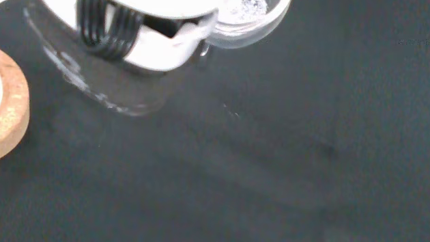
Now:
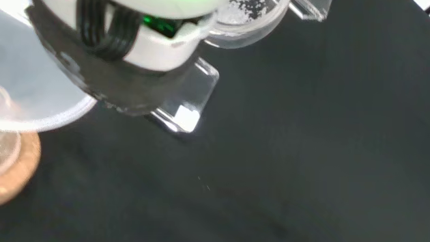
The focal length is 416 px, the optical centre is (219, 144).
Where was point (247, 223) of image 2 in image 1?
[288, 148]
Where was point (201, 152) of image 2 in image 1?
[223, 77]
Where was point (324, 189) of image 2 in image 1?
[377, 101]
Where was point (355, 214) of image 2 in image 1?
[420, 124]
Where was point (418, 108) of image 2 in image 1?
out of view
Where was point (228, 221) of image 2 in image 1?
[265, 148]
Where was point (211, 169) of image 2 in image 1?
[237, 94]
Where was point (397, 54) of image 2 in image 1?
out of view
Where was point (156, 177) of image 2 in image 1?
[173, 110]
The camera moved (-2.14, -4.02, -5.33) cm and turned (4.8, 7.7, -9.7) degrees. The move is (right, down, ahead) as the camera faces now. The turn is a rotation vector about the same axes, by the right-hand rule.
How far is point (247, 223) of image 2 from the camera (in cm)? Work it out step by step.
In image 1: (288, 148)
Lens distortion: small
With the camera's turn undone = (288, 148) rotated by (-4.8, -7.7, 9.7) degrees = (227, 189)
Shift in y = 189 - 223 = -34 px
Pixels from centre = 189 - 144 = 45 px
Depth = (focal length × move down - pixels from centre × move ahead) / shift = (416 × (-4.02) - 45 × (-5.33)) / (-34) = (-1672.32 - (-239.85)) / (-34) = -1432.47 / (-34) = 42.1 cm
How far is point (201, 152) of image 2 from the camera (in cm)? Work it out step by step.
In image 1: (223, 77)
Lens distortion: small
With the camera's turn undone = (223, 77) rotated by (-4.8, -7.7, 9.7) degrees = (176, 109)
Shift in y = 109 - 152 = -43 px
Pixels from centre = 109 - 144 = -35 px
Depth = (focal length × move down - pixels from centre × move ahead) / shift = (416 × (-4.02) - (-35) × (-5.33)) / (-43) = (-1672.32 - 186.55) / (-43) = -1858.87 / (-43) = 43.2 cm
